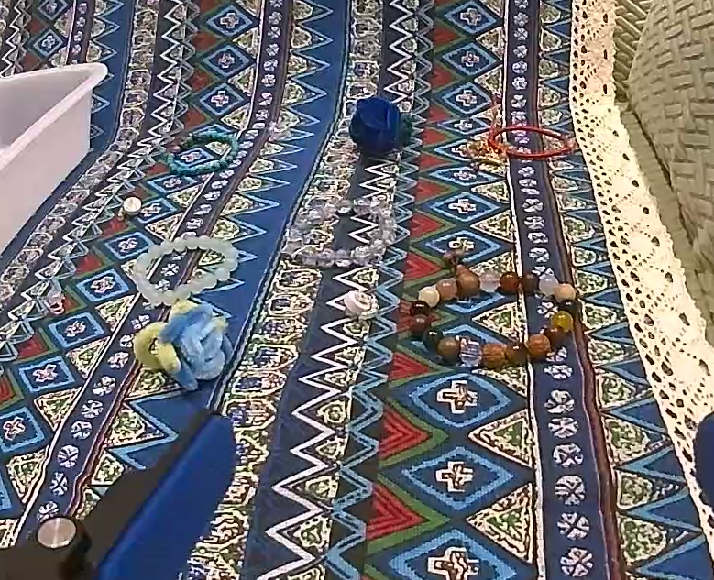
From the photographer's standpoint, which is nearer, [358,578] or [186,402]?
[358,578]

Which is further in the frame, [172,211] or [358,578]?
[172,211]

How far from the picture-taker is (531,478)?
18.9cm

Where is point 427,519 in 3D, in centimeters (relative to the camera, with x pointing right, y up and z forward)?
(2.2, -8.0, 18.4)

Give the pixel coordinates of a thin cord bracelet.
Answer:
(528, 142)

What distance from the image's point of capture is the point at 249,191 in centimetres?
36.6

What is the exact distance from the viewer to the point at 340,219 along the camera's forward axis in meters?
0.331

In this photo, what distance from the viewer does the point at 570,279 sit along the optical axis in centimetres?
27.0

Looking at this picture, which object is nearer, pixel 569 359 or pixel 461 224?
pixel 569 359

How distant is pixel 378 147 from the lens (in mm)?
368

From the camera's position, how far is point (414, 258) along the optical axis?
0.297 m

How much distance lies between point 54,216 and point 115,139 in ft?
0.373

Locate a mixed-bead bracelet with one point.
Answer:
(493, 319)

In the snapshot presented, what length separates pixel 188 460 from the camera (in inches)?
3.78

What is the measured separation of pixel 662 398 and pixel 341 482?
0.133m

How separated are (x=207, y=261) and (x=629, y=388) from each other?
9.09 inches

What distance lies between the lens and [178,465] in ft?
0.307

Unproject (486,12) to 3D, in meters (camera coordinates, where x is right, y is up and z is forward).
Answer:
(0.098, 0.226, 0.408)

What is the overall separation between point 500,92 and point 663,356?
27.4 cm
